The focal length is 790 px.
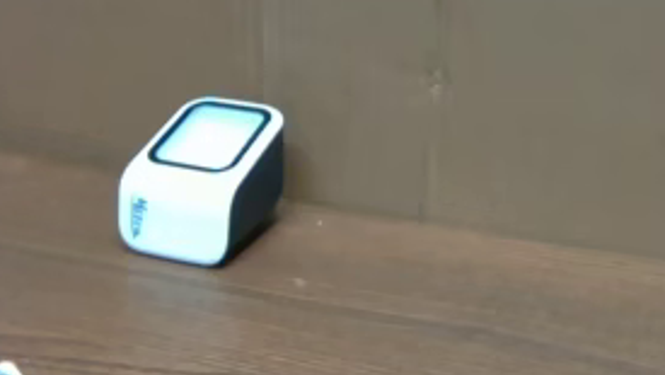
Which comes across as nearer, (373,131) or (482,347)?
(482,347)

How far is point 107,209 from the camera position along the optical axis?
66.1 centimetres

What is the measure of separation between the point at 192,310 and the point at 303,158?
20.8 centimetres

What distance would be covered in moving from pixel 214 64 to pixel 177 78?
0.040m

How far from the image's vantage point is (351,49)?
0.628m

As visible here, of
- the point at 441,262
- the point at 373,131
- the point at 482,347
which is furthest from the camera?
the point at 373,131

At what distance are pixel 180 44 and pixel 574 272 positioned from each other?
1.237ft

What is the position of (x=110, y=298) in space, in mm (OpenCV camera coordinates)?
(-144, 73, 524)

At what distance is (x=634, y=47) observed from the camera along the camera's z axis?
546mm

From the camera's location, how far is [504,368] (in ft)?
1.466

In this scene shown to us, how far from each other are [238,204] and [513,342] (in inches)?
8.45

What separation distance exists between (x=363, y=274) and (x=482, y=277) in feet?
0.279

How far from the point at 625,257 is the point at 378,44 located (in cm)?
25.3

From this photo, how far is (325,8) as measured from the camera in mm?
626

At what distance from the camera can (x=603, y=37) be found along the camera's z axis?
551mm

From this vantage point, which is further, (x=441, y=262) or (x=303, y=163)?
(x=303, y=163)

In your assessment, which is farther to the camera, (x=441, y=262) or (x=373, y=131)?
(x=373, y=131)

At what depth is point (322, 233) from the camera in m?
0.624

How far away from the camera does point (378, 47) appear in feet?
2.030

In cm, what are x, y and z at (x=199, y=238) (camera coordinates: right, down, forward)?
(-9.1, 3.6, 55.9)

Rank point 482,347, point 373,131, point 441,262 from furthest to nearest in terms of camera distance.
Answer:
point 373,131
point 441,262
point 482,347

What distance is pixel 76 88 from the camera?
0.752 m

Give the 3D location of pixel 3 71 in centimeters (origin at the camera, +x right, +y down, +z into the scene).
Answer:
(-30.9, -10.8, 78.6)
